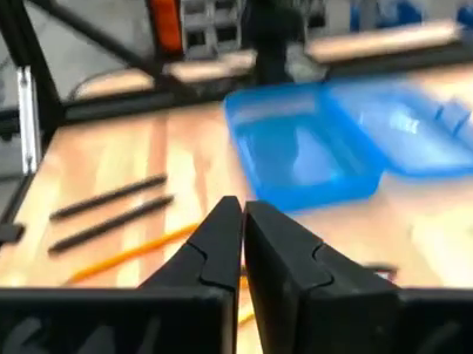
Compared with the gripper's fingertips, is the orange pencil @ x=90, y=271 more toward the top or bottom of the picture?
bottom
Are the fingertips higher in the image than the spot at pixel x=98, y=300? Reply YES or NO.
YES
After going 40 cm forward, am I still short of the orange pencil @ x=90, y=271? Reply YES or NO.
NO
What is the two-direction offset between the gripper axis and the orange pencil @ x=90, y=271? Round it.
0.12 m to the left, 0.19 m down
